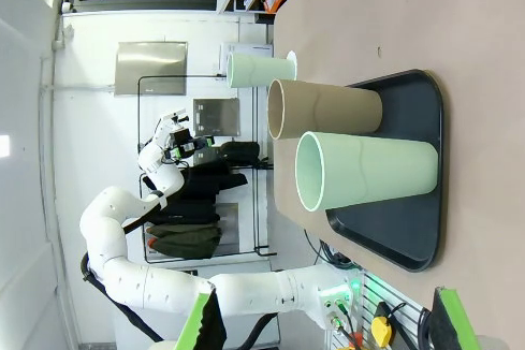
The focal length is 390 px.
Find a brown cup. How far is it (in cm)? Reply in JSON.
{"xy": [301, 106], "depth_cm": 50.9}
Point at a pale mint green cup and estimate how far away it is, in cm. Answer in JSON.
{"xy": [341, 169], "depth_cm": 39.2}
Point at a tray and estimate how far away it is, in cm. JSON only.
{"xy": [398, 230], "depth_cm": 54.8}
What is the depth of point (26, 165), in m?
2.796
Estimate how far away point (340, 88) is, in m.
0.548
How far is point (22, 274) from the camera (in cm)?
251.8
